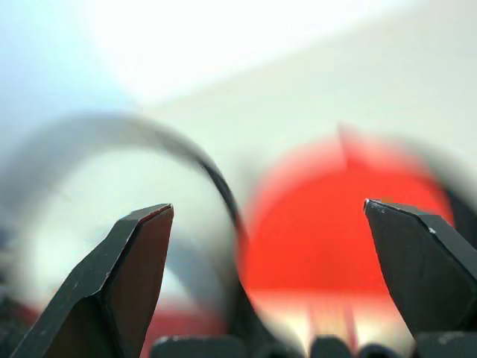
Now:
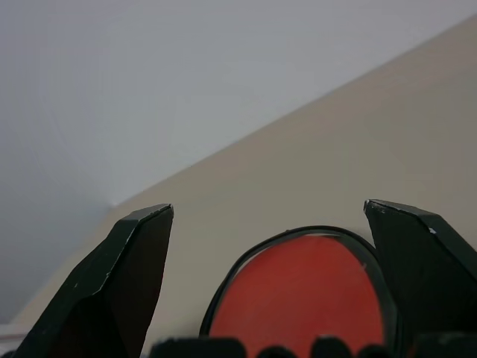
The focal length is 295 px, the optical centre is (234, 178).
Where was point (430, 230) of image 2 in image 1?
on the gripper
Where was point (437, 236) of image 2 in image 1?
on the gripper
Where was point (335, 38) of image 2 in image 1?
out of view
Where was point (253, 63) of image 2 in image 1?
out of view
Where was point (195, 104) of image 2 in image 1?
out of view
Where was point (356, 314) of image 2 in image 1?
hidden
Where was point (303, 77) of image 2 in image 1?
out of view
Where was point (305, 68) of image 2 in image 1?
out of view
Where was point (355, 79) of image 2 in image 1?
out of view
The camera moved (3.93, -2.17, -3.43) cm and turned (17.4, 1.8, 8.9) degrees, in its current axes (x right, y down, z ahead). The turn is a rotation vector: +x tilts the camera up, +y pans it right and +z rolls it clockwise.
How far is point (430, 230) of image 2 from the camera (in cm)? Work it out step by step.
In image 1: it moves with the camera, so can't triangulate
Depth by eye: about 7.1 cm
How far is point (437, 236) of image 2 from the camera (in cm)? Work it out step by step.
In image 1: it moves with the camera, so can't triangulate
Depth by eye: about 6.9 cm
